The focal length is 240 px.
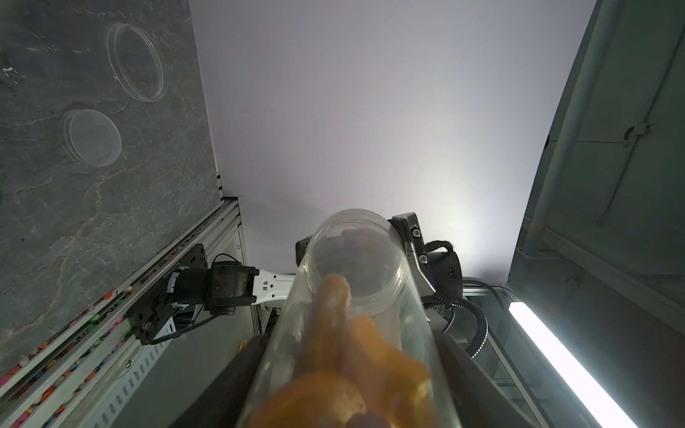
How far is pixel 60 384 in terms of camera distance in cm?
27.3

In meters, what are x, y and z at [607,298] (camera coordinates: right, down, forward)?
(2.296, 0.721, 2.101)

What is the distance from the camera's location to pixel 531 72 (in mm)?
609

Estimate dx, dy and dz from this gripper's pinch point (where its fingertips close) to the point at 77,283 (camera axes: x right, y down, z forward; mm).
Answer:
(-318, 30, 189)

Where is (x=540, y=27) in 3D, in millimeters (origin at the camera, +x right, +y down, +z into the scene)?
(466, -410, 572)

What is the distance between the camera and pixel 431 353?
0.077m

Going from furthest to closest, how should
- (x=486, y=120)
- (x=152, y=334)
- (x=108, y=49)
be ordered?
(x=486, y=120) > (x=152, y=334) > (x=108, y=49)

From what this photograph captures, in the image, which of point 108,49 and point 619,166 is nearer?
point 108,49

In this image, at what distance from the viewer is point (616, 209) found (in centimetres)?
204.7

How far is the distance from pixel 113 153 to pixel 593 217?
10.502 feet

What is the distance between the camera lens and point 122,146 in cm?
33.7

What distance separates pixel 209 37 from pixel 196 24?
0.031 m

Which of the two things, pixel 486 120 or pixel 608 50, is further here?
pixel 608 50

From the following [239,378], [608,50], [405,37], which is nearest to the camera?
[239,378]

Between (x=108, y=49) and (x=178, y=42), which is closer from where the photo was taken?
(x=108, y=49)

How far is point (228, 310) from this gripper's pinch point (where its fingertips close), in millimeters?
397

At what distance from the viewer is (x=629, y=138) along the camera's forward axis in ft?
6.432

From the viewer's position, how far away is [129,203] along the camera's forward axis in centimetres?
35.2

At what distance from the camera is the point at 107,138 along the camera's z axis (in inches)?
12.43

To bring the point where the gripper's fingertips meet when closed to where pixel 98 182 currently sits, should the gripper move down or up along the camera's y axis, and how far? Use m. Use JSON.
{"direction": "up", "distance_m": 0.085}

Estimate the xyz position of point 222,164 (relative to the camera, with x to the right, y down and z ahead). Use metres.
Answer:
(-0.343, -0.120, 0.669)

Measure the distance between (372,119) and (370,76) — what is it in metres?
0.095

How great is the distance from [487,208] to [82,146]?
88.3 centimetres

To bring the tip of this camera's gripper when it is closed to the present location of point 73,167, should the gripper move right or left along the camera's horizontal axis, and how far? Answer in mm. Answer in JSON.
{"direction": "left", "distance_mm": 314}

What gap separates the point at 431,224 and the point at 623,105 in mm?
2411

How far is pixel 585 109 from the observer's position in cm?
171.8

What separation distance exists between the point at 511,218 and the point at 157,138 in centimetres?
92.6
